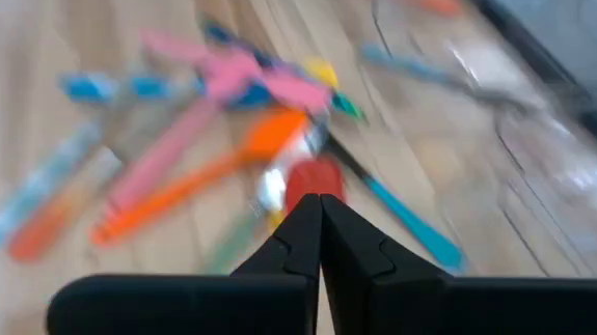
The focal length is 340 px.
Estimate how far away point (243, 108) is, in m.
0.35
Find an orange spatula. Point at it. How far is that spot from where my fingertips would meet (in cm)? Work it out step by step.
Where the fingertips would meet: at (320, 207), depth: about 10.9 cm
Orange spatula: at (281, 126), depth: about 31.7 cm
Ahead = object depth - fingertip depth = 31.7 - 10.9 = 20.8 cm
Right of the fingertips: about -1.6 cm
Down from the fingertips: about -4.1 cm
Straight-line distance = sqrt(ahead^2 + right^2 + down^2) = sqrt(20.8^2 + (-1.6)^2 + (-4.1)^2) = 21.3 cm
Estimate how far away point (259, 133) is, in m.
0.31
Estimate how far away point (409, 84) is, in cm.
39.7
